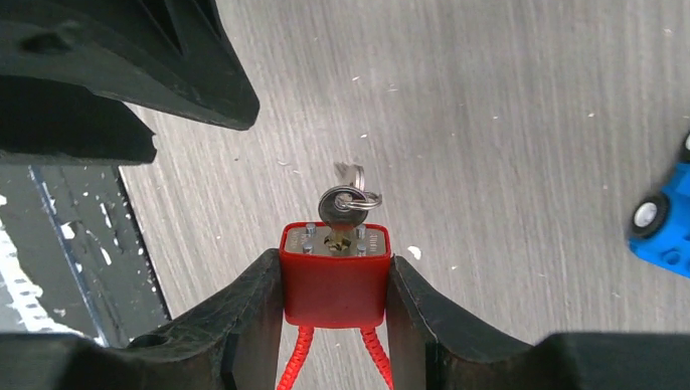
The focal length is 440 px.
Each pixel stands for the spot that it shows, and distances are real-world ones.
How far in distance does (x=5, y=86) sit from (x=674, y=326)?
1.181ft

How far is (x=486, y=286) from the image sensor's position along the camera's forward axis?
287 millimetres

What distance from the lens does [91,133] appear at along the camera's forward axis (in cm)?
13.1

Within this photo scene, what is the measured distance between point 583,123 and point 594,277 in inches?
3.93

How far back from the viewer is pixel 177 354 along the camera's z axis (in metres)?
0.06

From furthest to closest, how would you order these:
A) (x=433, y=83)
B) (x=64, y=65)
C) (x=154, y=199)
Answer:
1. (x=154, y=199)
2. (x=433, y=83)
3. (x=64, y=65)

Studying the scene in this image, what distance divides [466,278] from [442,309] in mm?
206

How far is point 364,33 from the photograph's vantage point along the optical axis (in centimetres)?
25.7

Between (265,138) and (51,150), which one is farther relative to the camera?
(265,138)

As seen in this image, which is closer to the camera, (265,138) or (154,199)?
(265,138)

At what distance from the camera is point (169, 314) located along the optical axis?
1.086ft

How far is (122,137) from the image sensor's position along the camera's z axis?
0.466 feet

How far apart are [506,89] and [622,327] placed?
175 mm

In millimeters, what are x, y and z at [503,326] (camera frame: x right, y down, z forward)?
(108, 90, 293)

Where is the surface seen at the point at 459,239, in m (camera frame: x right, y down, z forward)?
(0.074, 0.029, 0.281)

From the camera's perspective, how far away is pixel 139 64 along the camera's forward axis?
85 mm

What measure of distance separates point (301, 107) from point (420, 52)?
79mm

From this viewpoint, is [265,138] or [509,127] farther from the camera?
[265,138]

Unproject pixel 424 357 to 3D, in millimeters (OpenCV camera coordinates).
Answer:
(13, 26, 70)

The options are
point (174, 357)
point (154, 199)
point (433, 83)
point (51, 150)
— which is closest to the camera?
point (174, 357)

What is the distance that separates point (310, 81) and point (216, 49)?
0.15 metres

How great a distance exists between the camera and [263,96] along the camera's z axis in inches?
10.82

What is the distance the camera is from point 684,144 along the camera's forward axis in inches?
9.66
